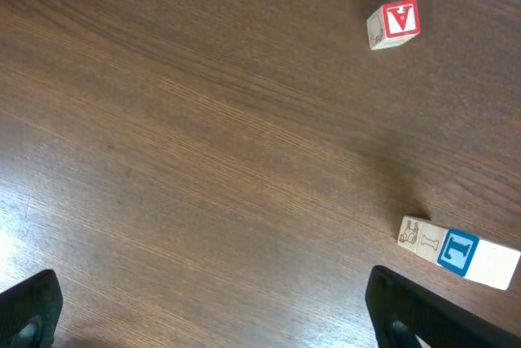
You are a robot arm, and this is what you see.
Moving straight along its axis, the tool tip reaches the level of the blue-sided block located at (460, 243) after 0.12 m.
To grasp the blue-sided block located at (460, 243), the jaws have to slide right.
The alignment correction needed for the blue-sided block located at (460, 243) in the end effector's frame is 0.18 m to the right and 0.08 m down.
